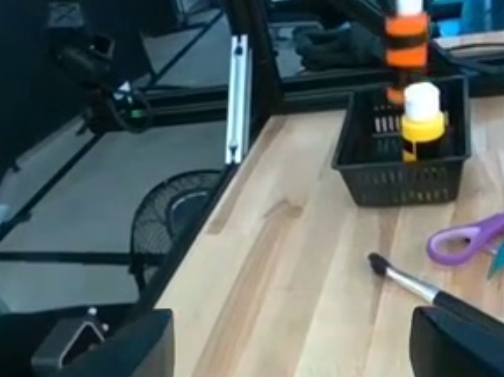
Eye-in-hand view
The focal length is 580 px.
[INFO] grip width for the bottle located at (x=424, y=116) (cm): 3.5
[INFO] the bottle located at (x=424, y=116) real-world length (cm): 6.0
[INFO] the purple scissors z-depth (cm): 44.5
